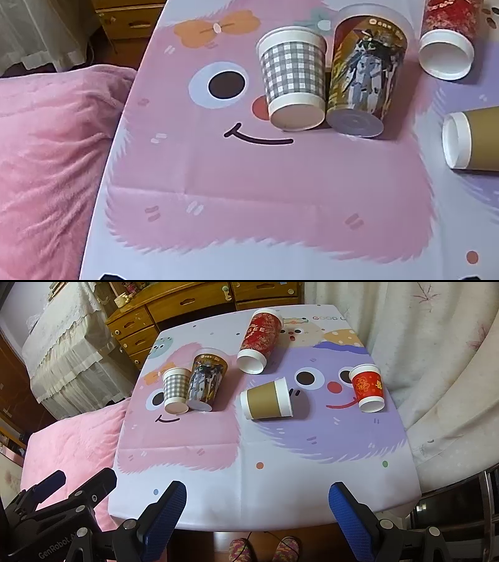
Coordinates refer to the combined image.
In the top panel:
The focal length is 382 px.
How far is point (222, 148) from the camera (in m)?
0.38
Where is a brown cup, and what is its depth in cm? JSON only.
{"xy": [493, 138], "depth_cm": 31.8}
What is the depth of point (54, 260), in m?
0.47
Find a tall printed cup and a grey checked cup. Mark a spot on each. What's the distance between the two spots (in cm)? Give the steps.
Tall printed cup: at (367, 71), depth ≈ 34.2 cm
Grey checked cup: at (293, 77), depth ≈ 35.0 cm
Gap in the image plane ≈ 6.9 cm
Depth gap = 35.0 − 34.2 = 0.8 cm
Distance = √(gap in the image plane² + depth gap²) = √(6.9² + 0.8²) = 6.9 cm
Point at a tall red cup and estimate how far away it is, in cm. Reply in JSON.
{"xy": [450, 15], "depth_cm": 38.4}
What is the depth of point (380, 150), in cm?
37.7
